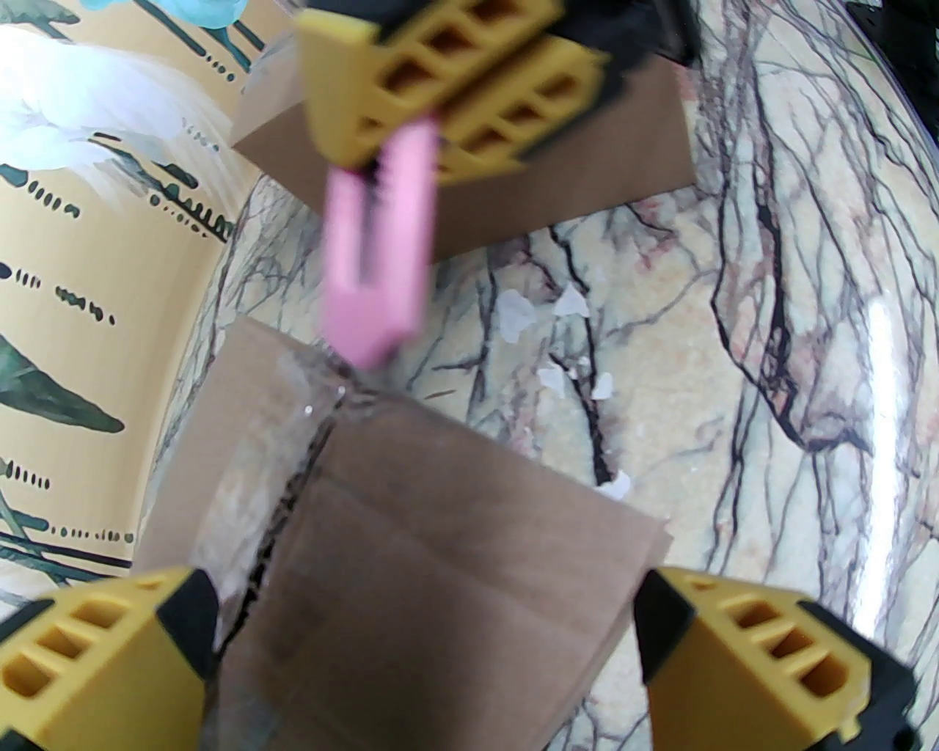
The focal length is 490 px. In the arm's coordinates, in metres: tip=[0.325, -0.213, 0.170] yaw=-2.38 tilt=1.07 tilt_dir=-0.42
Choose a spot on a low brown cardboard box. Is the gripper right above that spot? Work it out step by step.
Low brown cardboard box: at (631, 152)
Going straight down, the gripper lands at: (590, 575)
Offset right in the picture: about 0.076 m
Offset up in the picture: about 0.210 m
Picture right, in the arm's axes = (cos(yaw), sin(yaw)) = (cos(-2.38), sin(-2.38)) = (-0.724, -0.690)
Picture up, in the arm's axes = (-sin(yaw), cos(yaw)) = (0.690, -0.724)
Move = offset right * picture right + offset up * picture up = 0.076 * (-0.724, -0.690) + 0.210 * (0.690, -0.724) = (0.090, -0.204) m
New position = tip + move = (0.325, -0.213) + (0.090, -0.204) = (0.415, -0.417) m
Distance to move = sqrt(0.090^2 + (-0.204)^2) = 0.223 m
Lined up (within 0.02 m)? 0.223 >= 0.02, so no
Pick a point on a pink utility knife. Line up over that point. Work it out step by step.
Pink utility knife: at (379, 240)
Going straight down, the gripper lands at: (590, 575)
Offset right in the picture: about 0.010 m (as if seen from straight overhead; perspective puts the point's pixel left of the landing spot)
Offset up in the picture: about 0.068 m
Picture right, in the arm's axes = (cos(yaw), sin(yaw)) = (cos(-2.38), sin(-2.38)) = (-0.724, -0.690)
Picture up, in the arm's axes = (-sin(yaw), cos(yaw)) = (0.690, -0.724)
Move = offset right * picture right + offset up * picture up = 0.010 * (-0.724, -0.690) + 0.068 * (0.690, -0.724) = (0.040, -0.056) m
New position = tip + move = (0.325, -0.213) + (0.040, -0.056) = (0.365, -0.269) m
Distance to move = sqrt(0.040^2 + (-0.056)^2) = 0.069 m
Lined up already (within 0.02 m)? 0.069 >= 0.02, so no
